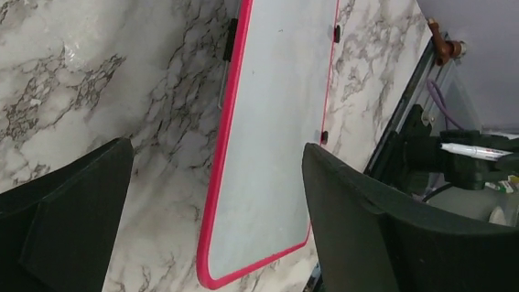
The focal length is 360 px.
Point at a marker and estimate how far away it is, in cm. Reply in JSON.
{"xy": [481, 153], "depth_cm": 31.5}
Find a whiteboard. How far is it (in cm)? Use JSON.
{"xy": [255, 221], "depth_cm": 26.1}
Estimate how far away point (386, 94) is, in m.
0.628
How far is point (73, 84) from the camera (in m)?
0.323
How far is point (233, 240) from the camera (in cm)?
22.6
